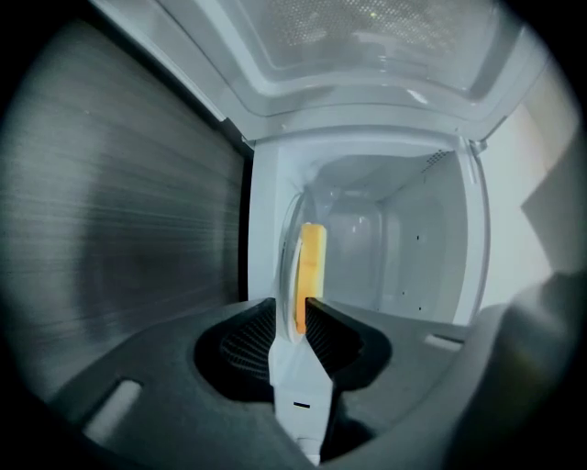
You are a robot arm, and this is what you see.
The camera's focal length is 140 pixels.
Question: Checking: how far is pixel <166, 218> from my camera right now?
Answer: 7.6 cm

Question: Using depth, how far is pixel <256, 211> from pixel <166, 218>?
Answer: 7.7 cm

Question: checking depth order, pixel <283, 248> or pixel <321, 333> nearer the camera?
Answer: pixel <321, 333>

